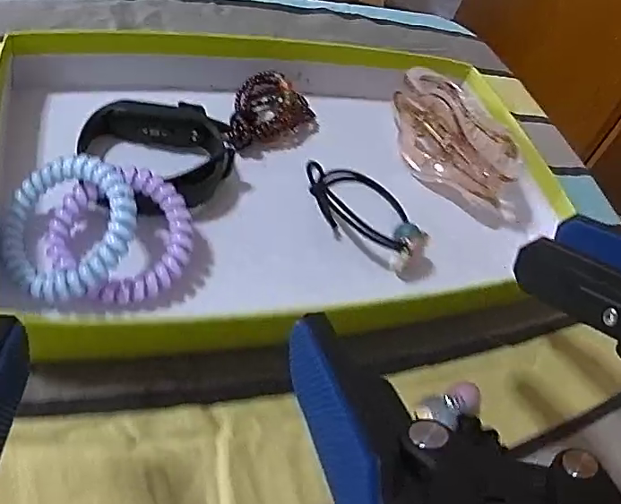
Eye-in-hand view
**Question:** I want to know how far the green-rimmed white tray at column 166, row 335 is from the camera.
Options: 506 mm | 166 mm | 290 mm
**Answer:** 166 mm

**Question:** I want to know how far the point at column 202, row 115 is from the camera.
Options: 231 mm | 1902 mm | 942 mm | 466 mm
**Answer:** 231 mm

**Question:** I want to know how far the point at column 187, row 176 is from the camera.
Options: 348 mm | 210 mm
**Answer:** 210 mm

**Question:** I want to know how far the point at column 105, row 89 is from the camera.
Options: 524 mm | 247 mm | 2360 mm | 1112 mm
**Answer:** 247 mm

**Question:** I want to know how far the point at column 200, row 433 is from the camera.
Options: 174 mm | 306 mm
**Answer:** 174 mm

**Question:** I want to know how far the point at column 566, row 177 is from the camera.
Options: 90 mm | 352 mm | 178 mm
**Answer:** 352 mm

